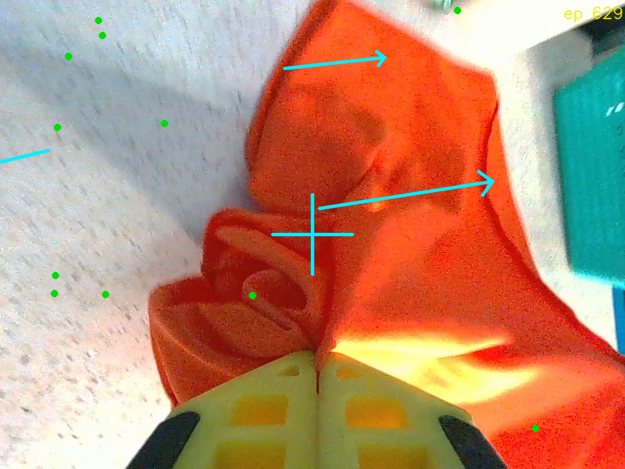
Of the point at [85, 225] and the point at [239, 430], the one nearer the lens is the point at [239, 430].
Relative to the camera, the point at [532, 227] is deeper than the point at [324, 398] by 441mm.
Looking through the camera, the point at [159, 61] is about 258mm away.
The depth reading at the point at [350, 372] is 79mm.
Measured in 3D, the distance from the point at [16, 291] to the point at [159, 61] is 169mm.
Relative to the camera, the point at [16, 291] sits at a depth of 205mm.
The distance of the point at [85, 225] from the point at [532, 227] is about 518mm.
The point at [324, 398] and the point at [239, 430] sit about 16mm from each other.
